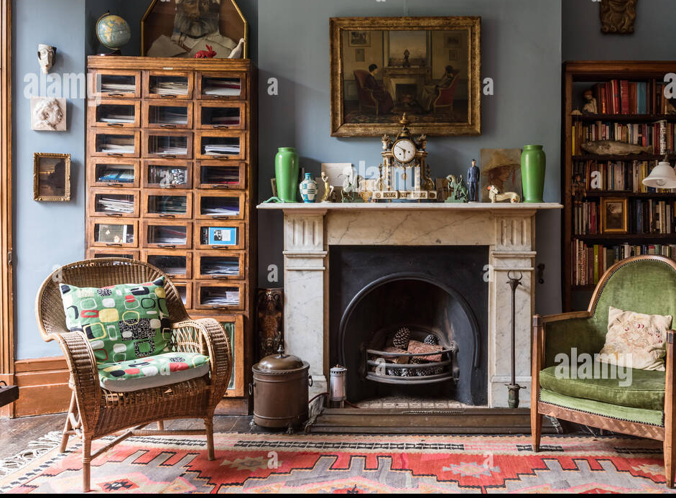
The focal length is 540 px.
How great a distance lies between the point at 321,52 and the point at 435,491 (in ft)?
9.61

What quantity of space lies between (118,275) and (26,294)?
0.95 meters

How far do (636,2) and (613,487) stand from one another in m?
3.52

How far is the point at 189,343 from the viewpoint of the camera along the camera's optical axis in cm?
313

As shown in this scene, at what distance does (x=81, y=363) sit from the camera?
2635 millimetres

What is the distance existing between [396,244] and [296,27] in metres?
1.74

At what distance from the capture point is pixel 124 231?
3897mm

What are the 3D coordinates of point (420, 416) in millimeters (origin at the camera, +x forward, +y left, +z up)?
(3556, -540, -1076)

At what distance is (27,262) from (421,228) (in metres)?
2.69

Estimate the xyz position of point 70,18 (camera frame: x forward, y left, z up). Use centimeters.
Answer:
(383, 185, 160)

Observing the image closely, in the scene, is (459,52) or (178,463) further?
(459,52)

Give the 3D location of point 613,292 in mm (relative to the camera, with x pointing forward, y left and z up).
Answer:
(3213, -1682, -263)

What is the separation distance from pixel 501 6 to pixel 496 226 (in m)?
1.59

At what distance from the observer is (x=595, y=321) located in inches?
127

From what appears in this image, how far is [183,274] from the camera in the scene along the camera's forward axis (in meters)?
3.91

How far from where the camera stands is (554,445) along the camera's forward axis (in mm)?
3131

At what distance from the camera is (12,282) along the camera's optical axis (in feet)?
12.6

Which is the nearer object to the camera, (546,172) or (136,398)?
(136,398)

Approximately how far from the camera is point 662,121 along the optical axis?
3.83m

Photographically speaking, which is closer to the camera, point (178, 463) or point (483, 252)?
point (178, 463)
